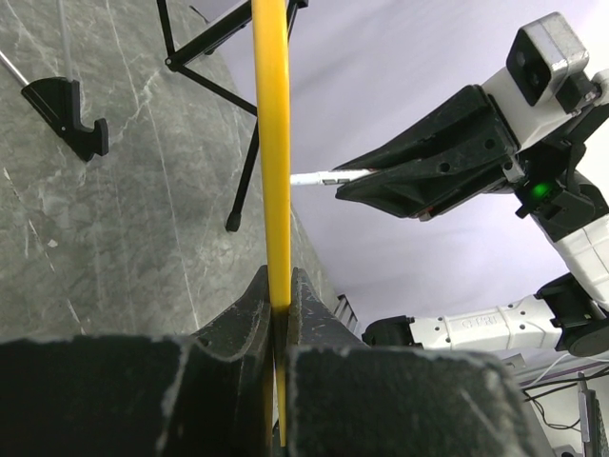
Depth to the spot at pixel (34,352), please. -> Maybe 0.033 m.
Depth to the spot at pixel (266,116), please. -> Maybe 0.071 m.
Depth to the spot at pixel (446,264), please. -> Maybe 0.802 m.
